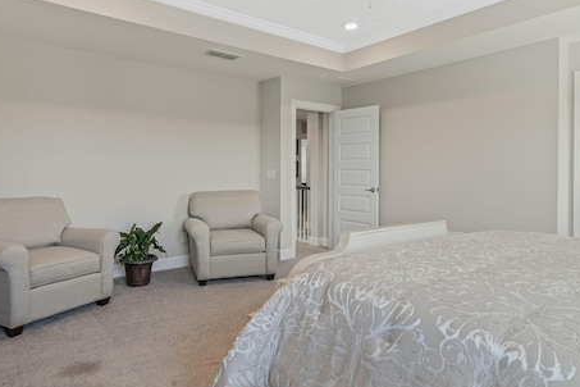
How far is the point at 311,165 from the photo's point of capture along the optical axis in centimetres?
618

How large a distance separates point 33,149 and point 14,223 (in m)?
0.83

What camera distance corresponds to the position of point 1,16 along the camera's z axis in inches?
113

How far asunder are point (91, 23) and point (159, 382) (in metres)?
2.77

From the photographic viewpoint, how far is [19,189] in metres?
3.47

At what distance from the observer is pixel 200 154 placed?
15.3ft

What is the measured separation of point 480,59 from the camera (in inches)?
164

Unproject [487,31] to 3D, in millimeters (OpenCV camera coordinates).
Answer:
(1725, -1430, 3445)

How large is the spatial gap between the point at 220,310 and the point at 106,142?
2200mm

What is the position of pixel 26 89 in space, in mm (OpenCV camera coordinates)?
(-2512, -993, 3472)

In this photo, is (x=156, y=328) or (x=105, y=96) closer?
(x=156, y=328)

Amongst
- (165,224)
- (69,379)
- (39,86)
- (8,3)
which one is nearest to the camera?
(69,379)

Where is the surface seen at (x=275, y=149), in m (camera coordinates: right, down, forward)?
(-0.20, -0.58, 4.99)

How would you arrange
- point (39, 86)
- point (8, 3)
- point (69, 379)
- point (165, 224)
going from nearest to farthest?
point (69, 379), point (8, 3), point (39, 86), point (165, 224)

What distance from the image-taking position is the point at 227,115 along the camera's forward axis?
193 inches

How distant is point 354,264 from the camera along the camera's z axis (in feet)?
4.79

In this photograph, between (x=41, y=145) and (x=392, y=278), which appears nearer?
(x=392, y=278)

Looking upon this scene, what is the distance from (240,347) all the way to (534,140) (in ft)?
12.0

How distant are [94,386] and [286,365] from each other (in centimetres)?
131

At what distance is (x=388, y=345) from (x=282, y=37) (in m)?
3.65

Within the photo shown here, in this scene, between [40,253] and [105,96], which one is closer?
[40,253]

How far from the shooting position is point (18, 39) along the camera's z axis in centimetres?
340

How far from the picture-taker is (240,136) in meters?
5.04
